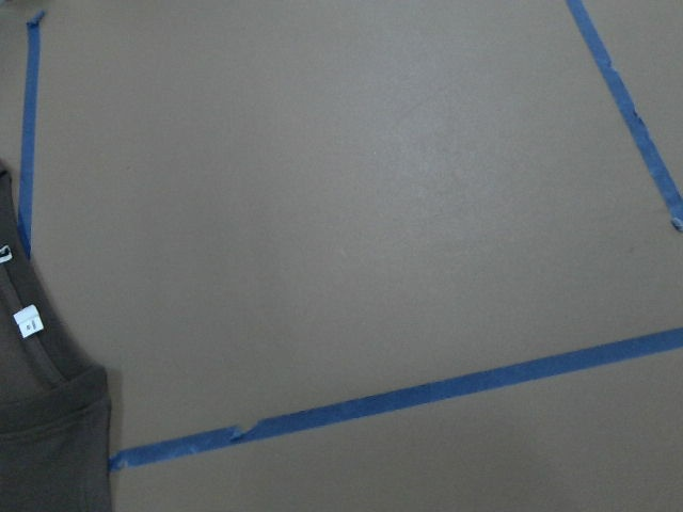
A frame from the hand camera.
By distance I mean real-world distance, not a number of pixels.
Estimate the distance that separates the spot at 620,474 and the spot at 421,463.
96 mm
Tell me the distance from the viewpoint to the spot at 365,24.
358 mm
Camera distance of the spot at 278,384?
274 mm
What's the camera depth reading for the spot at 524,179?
299 mm
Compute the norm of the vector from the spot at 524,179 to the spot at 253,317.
183 mm
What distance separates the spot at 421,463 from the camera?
251 mm
